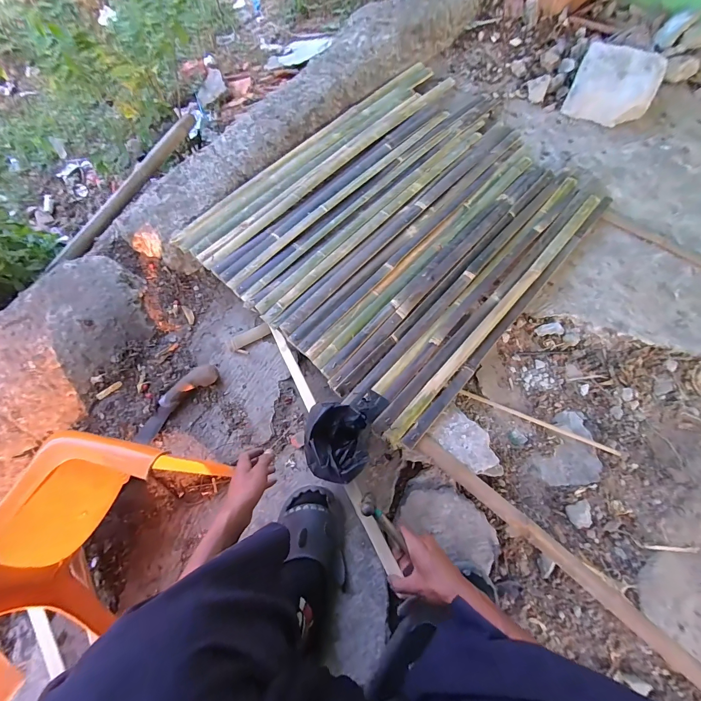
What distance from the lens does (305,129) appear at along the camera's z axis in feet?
3.38

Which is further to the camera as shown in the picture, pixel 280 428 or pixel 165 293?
pixel 165 293

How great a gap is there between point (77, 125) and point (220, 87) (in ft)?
2.76

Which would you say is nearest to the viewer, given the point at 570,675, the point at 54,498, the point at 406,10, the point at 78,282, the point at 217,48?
the point at 570,675

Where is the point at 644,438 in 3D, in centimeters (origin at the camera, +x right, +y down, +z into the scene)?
(65.9, 19.8, 73.0)

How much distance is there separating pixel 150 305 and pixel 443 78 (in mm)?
1238

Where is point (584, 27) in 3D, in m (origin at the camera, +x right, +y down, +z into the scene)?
(0.844, -1.163, 1.173)

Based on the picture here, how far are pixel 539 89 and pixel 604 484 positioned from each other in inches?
48.51

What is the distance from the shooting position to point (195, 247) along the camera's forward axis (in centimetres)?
87.6

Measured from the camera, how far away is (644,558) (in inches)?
25.93

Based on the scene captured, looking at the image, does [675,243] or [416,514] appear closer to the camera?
[416,514]

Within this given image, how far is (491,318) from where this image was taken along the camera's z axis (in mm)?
757

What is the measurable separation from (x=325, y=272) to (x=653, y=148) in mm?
1110

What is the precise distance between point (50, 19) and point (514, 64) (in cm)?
159.2

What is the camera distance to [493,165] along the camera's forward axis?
981 mm

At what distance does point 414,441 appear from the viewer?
67.1 cm

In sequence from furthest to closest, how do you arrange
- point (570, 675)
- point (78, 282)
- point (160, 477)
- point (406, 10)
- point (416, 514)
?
1. point (406, 10)
2. point (78, 282)
3. point (160, 477)
4. point (416, 514)
5. point (570, 675)

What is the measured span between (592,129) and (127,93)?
170.4 centimetres

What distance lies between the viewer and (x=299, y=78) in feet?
3.56

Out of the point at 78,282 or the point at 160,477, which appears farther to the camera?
the point at 78,282

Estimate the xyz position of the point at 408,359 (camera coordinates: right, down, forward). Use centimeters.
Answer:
(13.2, 1.9, 74.1)

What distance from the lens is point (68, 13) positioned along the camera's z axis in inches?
43.08

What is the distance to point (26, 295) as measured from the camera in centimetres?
85.3
